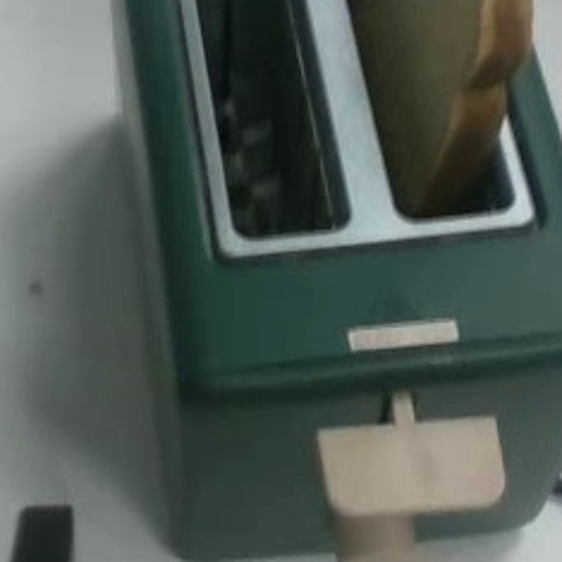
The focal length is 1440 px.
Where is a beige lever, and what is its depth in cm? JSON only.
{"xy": [407, 477], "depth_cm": 39.6}
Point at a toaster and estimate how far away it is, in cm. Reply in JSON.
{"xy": [371, 192], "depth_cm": 42.6}
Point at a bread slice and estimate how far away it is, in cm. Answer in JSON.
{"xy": [443, 15], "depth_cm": 44.0}
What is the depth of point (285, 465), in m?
0.44
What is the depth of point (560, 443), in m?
0.46
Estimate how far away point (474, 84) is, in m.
0.42
